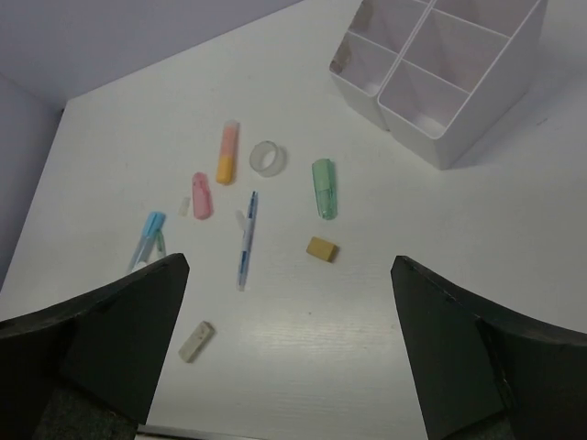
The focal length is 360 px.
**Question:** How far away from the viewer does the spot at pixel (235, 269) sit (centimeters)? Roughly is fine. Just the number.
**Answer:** 50

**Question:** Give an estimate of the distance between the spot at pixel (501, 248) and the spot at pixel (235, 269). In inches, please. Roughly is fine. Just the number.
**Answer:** 13

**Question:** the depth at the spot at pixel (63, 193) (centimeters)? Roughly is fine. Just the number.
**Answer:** 76

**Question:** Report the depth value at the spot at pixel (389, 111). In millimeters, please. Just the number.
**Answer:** 399

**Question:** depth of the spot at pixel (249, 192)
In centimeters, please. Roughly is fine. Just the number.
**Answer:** 53

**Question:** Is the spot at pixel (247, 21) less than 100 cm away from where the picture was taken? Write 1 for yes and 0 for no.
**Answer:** 1

